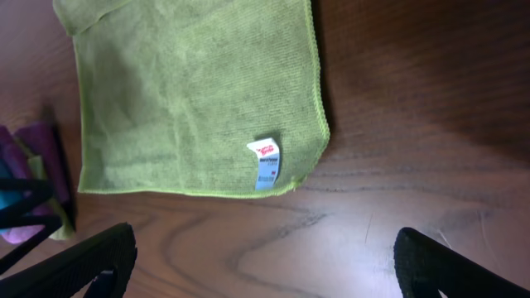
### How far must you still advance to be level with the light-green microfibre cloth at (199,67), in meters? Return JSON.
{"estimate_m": 0.157}

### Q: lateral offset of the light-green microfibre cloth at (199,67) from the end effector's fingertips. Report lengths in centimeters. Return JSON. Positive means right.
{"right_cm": -5.3}

